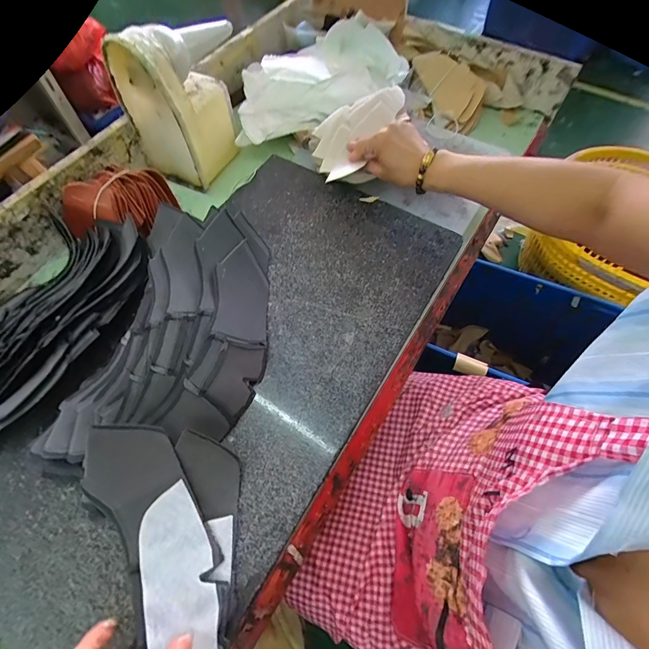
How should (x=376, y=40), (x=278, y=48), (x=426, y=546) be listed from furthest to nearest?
(x=278, y=48) → (x=376, y=40) → (x=426, y=546)

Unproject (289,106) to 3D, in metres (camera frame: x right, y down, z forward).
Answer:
(-0.059, -0.368, 0.612)

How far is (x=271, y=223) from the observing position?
0.527m

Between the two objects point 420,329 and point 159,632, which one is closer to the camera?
point 159,632

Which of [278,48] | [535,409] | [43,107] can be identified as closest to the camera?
[535,409]

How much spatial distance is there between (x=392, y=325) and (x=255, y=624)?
0.340m

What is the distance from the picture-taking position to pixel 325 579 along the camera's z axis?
440mm

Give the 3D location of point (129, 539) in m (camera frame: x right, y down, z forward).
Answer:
(-0.178, 0.197, 0.331)

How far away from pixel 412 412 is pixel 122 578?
38.5 centimetres

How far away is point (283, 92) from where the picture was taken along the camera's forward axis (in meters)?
0.615

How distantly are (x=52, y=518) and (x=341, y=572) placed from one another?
32.2 centimetres

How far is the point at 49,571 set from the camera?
1.119 feet

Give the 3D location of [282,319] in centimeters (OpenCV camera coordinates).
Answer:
(-5.3, -0.6, 45.4)

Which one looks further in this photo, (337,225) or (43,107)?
(43,107)

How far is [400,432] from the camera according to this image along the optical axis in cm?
52.8

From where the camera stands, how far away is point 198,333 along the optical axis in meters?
0.390

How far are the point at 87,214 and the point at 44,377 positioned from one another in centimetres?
24.5

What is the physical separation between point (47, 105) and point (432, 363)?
2.013 metres

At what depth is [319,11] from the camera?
2.363 feet

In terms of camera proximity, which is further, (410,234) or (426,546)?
(410,234)

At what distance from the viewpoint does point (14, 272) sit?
52.3cm

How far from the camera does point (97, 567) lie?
0.343m

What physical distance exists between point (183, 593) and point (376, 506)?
10.06 inches
